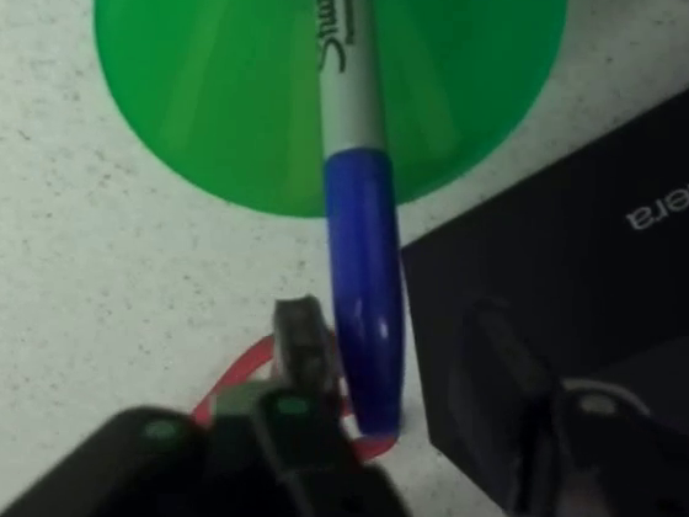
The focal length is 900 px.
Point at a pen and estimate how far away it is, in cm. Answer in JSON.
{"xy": [361, 200], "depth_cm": 15.8}
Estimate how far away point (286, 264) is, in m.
0.29
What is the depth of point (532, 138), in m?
0.25
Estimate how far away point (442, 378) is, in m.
0.23
